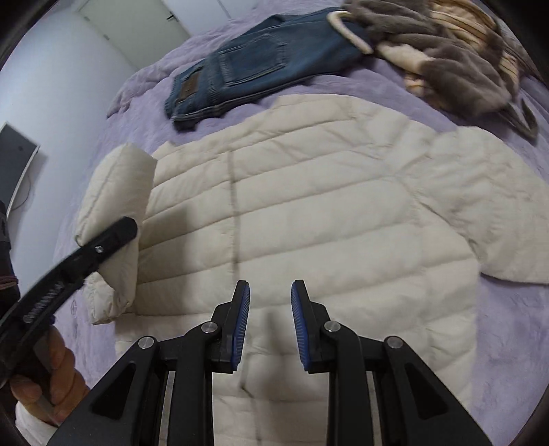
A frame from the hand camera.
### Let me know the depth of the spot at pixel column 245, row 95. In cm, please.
29.2 centimeters

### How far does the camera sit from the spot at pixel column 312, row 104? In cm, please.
21.1 centimeters

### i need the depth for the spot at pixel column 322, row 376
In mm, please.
122 millimeters

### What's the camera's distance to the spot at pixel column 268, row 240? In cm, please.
17.9 centimeters

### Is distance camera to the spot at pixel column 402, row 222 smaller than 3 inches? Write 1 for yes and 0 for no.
0

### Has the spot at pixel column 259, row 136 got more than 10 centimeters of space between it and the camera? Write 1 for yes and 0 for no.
1

